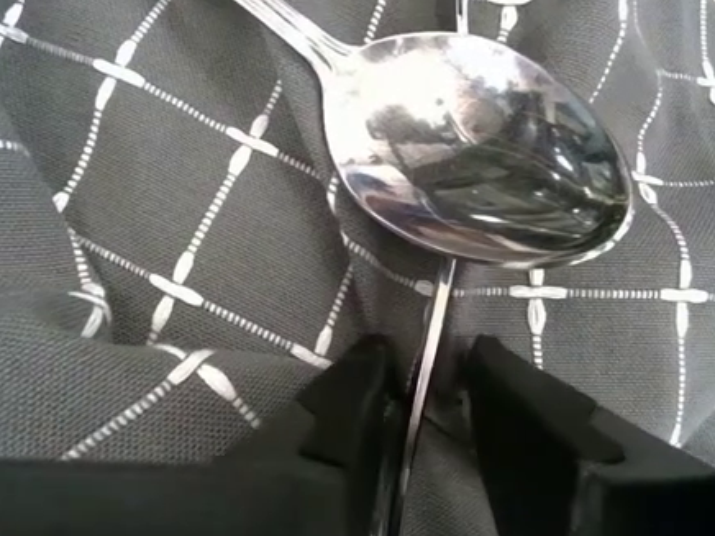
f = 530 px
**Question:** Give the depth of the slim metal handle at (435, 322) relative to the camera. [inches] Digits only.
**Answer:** 3.9

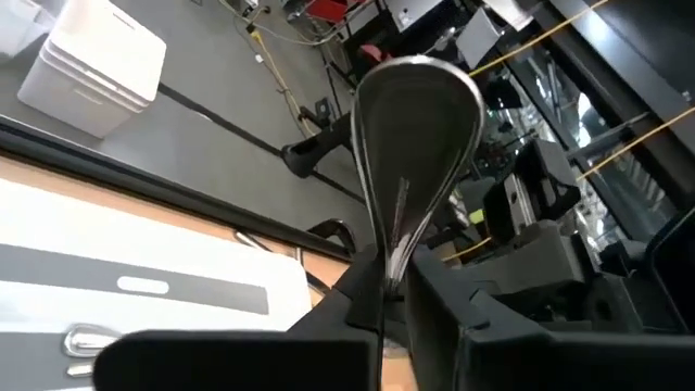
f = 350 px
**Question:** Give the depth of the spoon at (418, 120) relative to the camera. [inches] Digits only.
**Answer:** 3.8

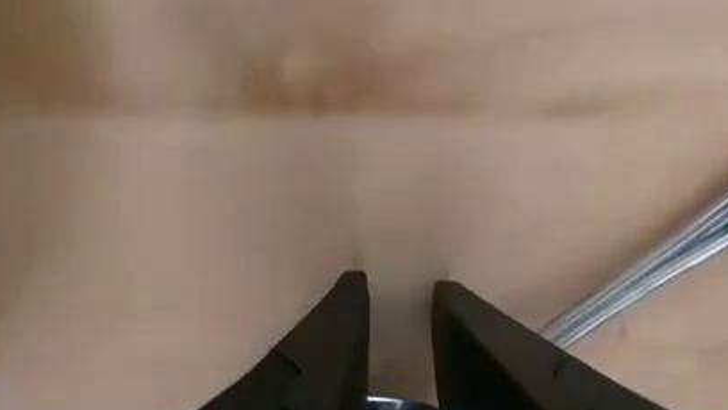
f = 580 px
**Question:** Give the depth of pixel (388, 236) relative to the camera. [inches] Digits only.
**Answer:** 4.3

